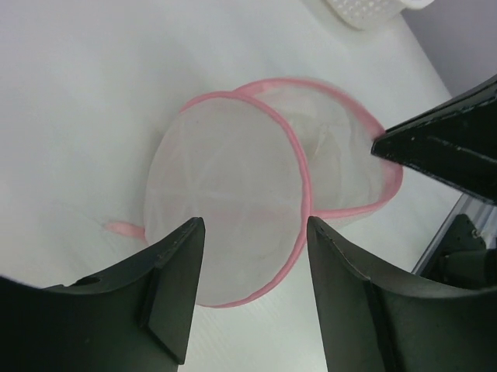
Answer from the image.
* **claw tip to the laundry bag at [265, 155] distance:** 6.1 cm
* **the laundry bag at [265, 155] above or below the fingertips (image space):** above
